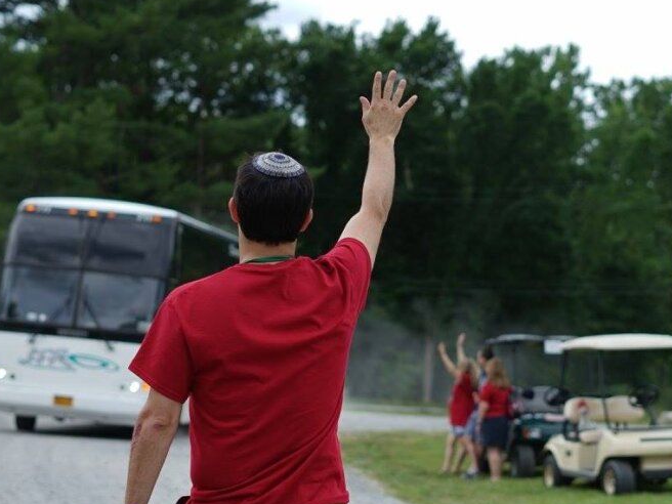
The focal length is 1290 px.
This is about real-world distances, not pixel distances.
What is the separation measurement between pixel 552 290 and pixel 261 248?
185ft

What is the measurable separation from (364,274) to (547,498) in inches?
511

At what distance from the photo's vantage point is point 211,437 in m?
3.54

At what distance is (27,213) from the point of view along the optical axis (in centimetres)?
2298

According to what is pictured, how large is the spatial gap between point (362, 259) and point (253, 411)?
59cm

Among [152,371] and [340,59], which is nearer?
[152,371]

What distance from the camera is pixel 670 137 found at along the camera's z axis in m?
65.3

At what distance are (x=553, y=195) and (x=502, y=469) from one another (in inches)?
1561

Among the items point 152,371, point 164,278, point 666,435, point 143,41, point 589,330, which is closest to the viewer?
point 152,371

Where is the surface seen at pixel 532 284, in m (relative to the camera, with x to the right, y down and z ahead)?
(8.93, 1.47, 58.56)

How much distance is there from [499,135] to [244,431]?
2177 inches

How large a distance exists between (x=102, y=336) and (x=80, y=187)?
2817 centimetres

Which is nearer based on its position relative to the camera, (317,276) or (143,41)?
(317,276)

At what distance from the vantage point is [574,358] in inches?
756

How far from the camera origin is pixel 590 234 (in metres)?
63.7

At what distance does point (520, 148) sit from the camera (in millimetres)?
58175

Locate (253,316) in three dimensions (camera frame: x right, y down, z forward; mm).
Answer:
(-225, 175, 3536)

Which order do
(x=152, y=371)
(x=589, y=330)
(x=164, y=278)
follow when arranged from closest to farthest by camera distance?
(x=152, y=371) → (x=164, y=278) → (x=589, y=330)

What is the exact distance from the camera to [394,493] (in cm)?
1670

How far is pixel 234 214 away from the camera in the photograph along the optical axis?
370cm

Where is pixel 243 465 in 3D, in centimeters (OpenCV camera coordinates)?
(-25, 58, 352)

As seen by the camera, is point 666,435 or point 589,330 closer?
point 666,435

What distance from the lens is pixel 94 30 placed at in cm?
4997
